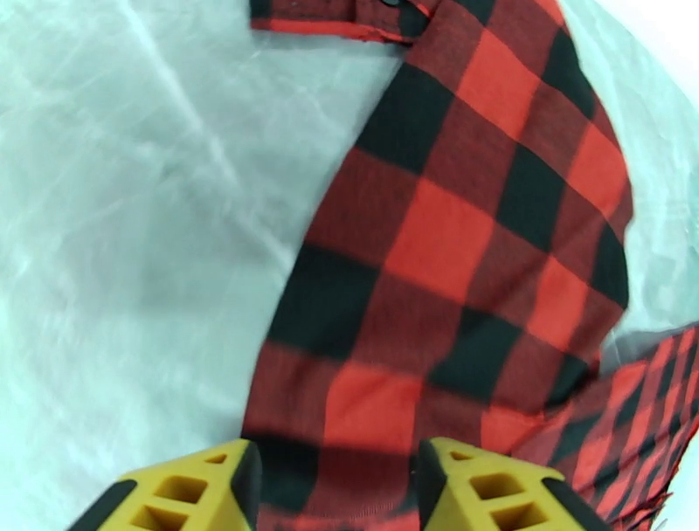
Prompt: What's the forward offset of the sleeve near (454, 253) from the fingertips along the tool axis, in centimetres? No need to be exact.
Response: 7

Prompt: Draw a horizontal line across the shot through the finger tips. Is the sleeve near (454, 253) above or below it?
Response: above

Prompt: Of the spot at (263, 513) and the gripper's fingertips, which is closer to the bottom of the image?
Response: the spot at (263, 513)

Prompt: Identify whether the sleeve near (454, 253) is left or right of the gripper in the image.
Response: right

